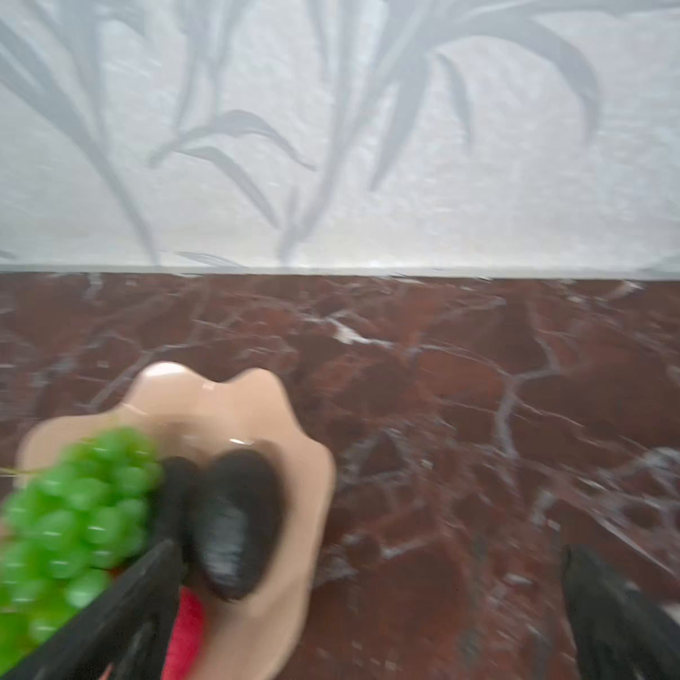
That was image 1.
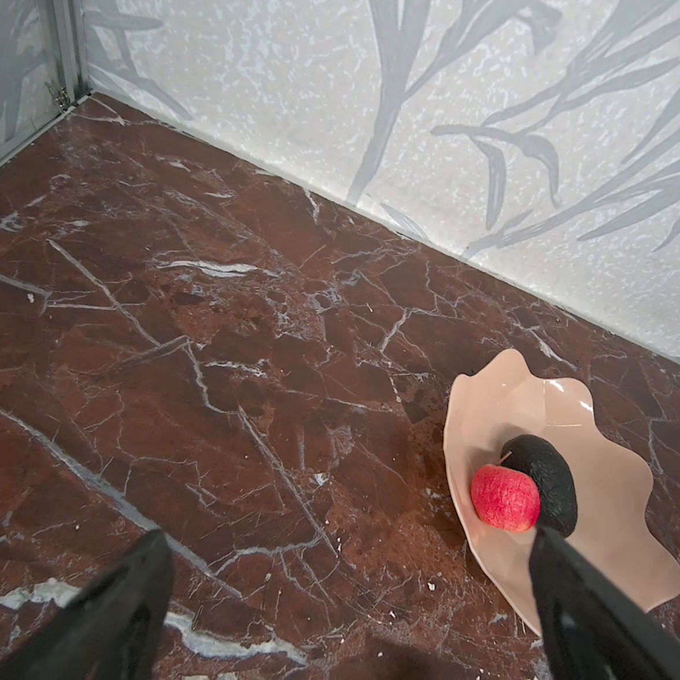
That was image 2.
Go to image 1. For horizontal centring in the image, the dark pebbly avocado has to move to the right.
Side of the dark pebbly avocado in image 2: right.
